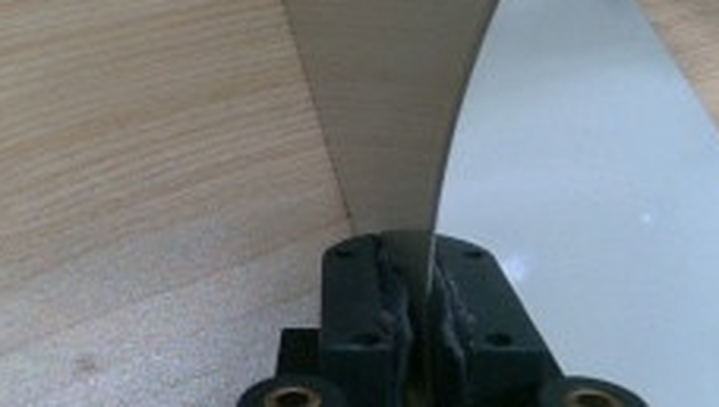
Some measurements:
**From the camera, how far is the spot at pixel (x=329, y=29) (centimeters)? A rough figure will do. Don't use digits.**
eleven centimetres

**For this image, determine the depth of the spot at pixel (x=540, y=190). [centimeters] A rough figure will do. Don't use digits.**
fourteen centimetres

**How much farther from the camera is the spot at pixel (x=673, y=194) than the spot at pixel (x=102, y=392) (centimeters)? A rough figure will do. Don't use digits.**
four centimetres

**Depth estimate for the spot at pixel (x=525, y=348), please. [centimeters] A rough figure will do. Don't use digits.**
seven centimetres

